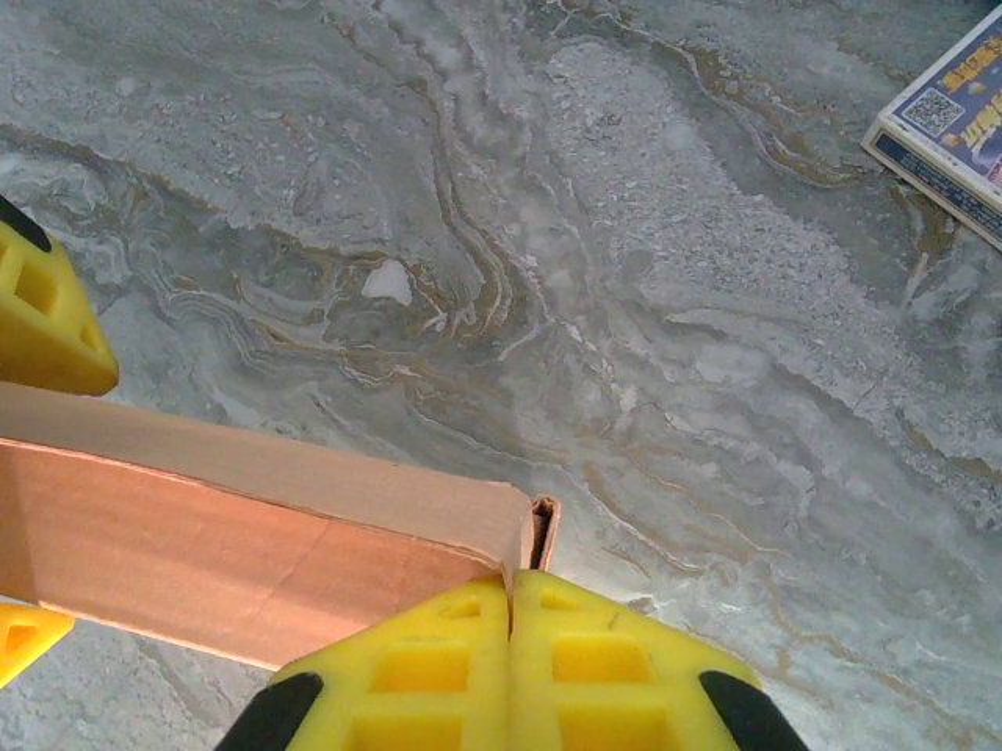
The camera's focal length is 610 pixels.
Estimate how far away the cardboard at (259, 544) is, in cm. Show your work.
Physical span ≈ 4.5 cm
Opposite edges: (236, 657), (281, 440)
Span in the image = sqrt((281 - 236)^2 + (657 - 440)^2) = 222 px
Depth = focal length * physical span / span in the image = 610 * 4.5 / 222 = 12.4 cm
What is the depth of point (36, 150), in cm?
29.6
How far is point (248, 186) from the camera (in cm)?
26.9
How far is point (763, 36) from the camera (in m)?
0.239
